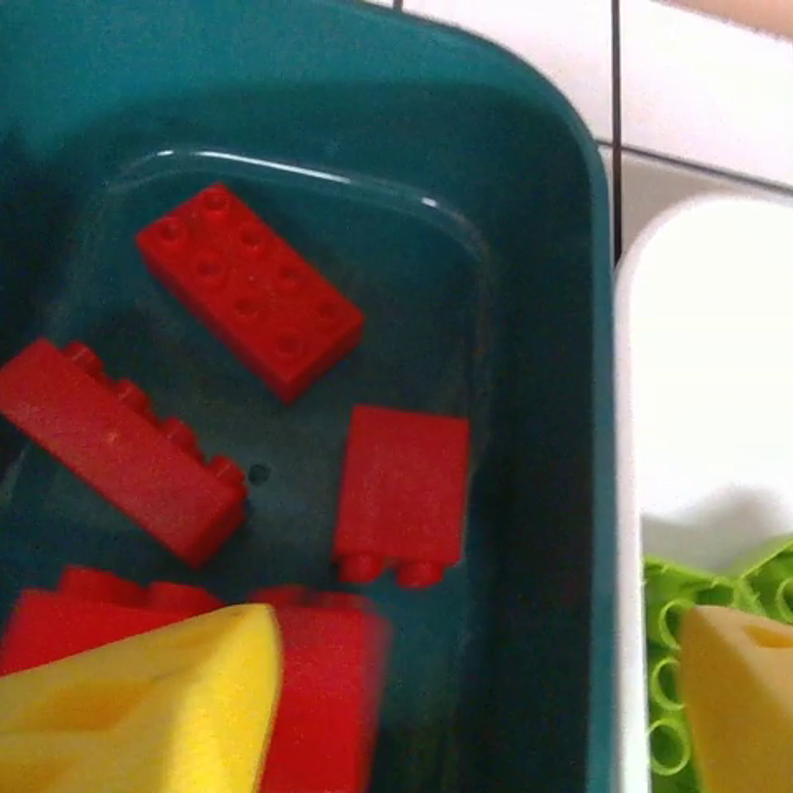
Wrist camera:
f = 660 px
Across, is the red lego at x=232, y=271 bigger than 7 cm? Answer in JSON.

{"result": false}

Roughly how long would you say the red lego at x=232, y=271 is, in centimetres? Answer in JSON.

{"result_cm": 6.5}

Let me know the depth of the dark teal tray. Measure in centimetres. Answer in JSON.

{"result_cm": 22.3}

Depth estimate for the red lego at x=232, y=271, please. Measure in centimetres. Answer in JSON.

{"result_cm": 19.0}

